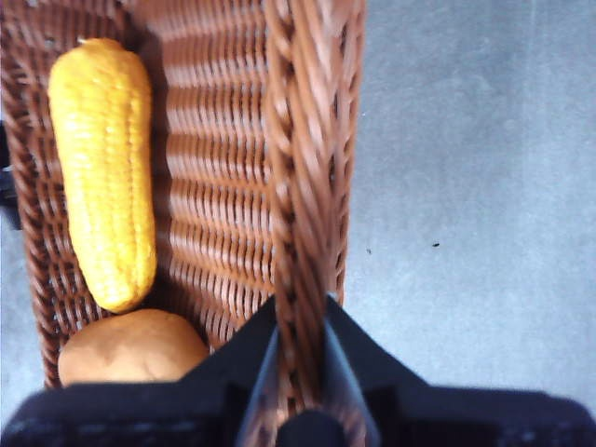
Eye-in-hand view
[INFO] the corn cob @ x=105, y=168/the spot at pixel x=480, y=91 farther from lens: the spot at pixel x=480, y=91
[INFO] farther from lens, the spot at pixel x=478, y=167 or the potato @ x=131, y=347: the spot at pixel x=478, y=167
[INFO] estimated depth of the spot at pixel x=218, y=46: 18 centimeters
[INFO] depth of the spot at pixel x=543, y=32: 30 centimeters
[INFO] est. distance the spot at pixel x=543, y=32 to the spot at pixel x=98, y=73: 29 centimeters
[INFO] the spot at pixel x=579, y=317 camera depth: 30 centimeters
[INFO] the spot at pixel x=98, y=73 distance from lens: 19 centimeters
